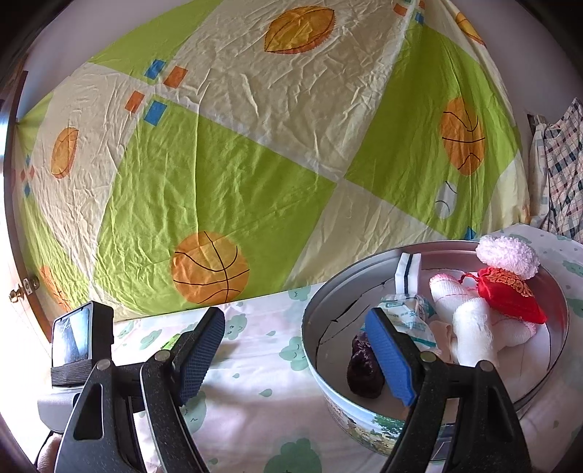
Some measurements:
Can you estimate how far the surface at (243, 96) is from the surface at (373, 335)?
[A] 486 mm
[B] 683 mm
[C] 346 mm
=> [C] 346 mm
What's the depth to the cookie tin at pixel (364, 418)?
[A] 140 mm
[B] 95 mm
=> [B] 95 mm
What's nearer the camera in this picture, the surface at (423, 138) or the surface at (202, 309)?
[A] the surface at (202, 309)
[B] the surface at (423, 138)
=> [B] the surface at (423, 138)
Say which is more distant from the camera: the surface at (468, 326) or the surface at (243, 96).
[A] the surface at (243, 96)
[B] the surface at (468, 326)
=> [A] the surface at (243, 96)
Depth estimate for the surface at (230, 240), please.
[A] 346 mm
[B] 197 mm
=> [A] 346 mm
